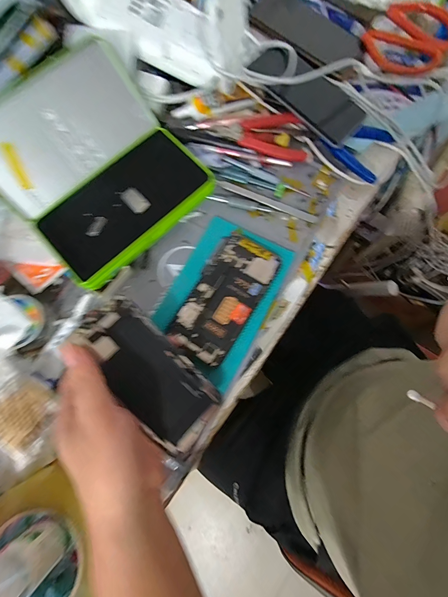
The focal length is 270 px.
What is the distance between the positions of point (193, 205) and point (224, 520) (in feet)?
3.583

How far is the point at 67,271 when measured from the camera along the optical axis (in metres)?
0.285

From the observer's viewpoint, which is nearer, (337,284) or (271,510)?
(271,510)

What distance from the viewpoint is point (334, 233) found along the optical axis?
340 millimetres

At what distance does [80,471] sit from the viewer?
0.598 ft

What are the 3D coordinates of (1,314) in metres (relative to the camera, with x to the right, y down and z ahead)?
(-0.221, 0.016, 0.270)

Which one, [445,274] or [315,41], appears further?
[445,274]

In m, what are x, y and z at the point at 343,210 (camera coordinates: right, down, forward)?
(0.153, -0.112, 0.347)

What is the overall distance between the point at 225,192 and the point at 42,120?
21.2cm

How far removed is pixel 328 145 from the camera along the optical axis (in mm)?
345

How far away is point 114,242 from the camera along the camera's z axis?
0.378 m

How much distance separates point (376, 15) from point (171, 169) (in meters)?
0.350

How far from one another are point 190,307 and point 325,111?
36.6 cm

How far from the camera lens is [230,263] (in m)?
0.312

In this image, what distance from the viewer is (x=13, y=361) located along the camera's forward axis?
0.874ft

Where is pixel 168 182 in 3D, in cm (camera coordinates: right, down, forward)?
(-7.4, -15.4, 36.0)

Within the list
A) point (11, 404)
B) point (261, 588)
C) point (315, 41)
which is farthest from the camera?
point (261, 588)

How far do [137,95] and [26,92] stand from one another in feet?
0.366

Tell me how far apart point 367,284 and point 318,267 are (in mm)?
430

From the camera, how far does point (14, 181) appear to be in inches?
11.56

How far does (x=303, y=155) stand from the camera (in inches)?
13.58

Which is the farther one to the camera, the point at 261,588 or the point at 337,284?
the point at 261,588

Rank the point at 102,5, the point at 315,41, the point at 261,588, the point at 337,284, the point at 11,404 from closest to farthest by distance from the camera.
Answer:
1. the point at 11,404
2. the point at 102,5
3. the point at 315,41
4. the point at 337,284
5. the point at 261,588
